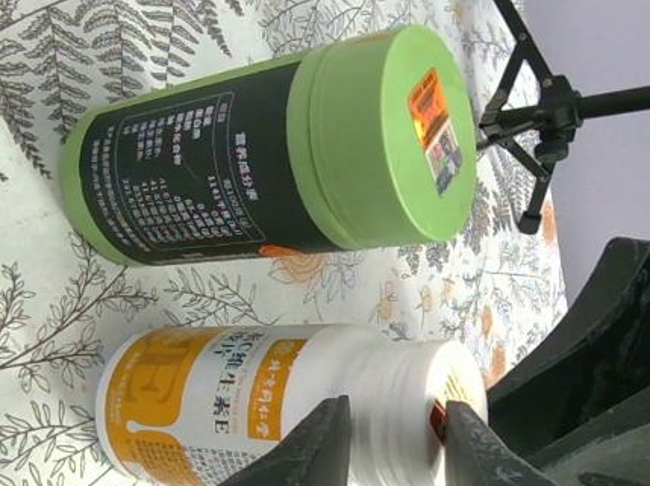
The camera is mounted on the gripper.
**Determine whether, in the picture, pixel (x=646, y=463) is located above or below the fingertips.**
below

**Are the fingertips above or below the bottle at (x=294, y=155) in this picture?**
below

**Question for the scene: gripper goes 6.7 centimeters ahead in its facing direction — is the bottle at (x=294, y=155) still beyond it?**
no

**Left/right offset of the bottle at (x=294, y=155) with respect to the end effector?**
left 21 millimeters

